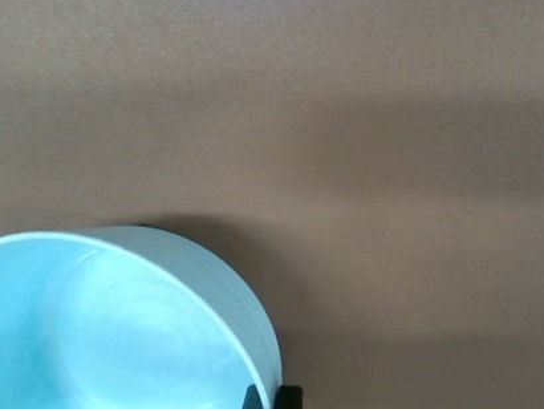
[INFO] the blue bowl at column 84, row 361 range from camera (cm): 19.3
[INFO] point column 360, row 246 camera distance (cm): 17.3
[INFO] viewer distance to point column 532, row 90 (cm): 15.4
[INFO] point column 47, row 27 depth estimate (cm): 17.2
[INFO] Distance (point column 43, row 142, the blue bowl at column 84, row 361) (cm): 8.1
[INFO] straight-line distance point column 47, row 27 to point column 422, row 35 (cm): 11.9
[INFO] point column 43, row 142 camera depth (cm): 18.2
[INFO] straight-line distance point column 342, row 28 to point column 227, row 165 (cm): 5.7
